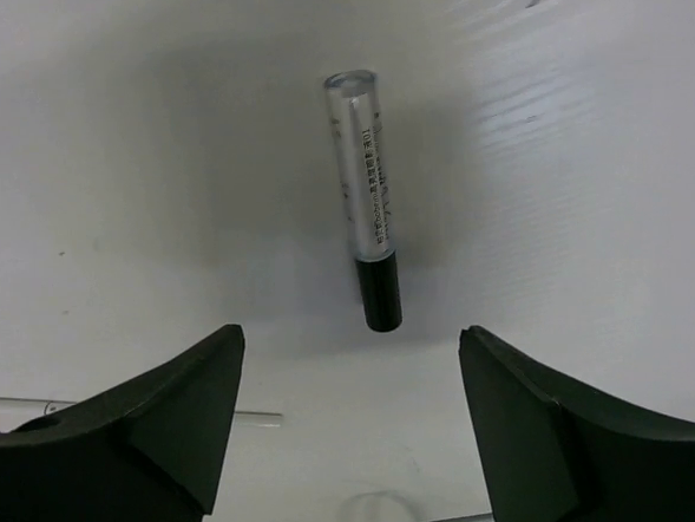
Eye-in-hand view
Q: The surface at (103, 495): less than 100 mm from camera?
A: Yes.
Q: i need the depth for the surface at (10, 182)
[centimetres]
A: Approximately 15.1 cm.
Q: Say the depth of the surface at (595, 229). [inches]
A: Approximately 6.2 in.
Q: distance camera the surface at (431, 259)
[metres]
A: Approximately 0.167 m.
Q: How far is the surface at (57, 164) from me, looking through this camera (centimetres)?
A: Approximately 14.6 cm.
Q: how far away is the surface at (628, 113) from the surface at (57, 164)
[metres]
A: Approximately 0.173 m.
